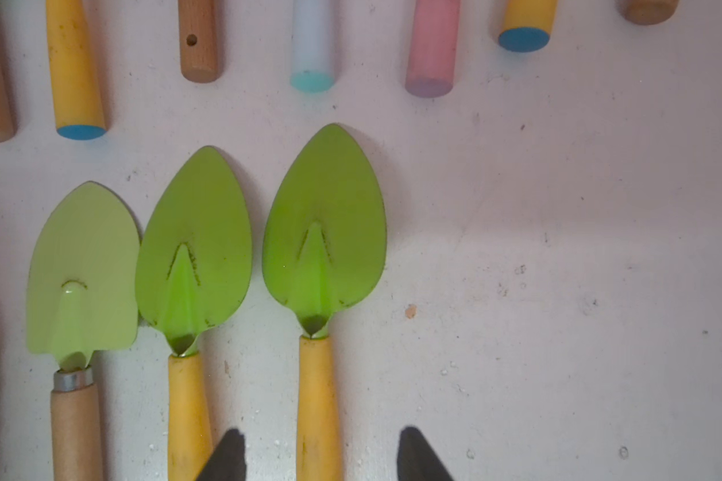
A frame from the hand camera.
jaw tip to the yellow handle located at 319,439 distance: 10.8cm.
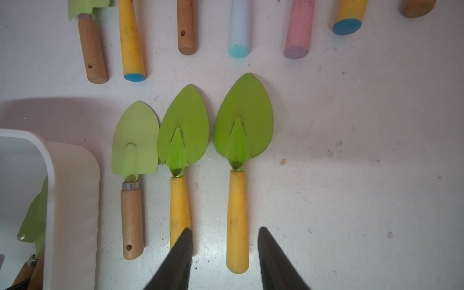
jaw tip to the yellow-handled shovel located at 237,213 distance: 8.2cm.
